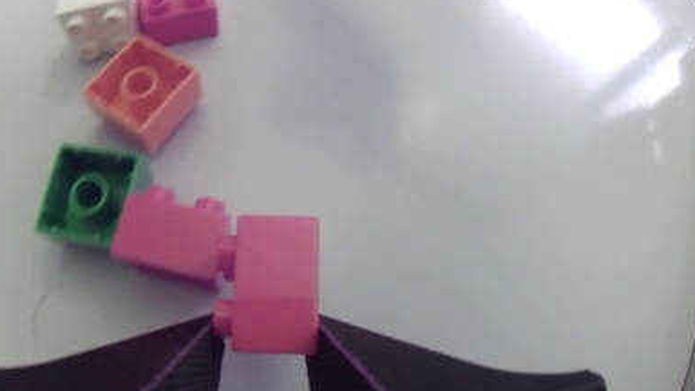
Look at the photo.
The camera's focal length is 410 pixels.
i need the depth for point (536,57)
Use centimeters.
21.1 cm

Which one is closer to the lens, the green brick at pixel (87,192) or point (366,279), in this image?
The green brick at pixel (87,192)

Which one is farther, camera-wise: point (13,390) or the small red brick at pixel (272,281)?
The small red brick at pixel (272,281)

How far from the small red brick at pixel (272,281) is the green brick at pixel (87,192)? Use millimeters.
69 mm

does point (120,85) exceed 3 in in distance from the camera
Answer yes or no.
Yes

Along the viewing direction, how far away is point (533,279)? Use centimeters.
16.4 cm

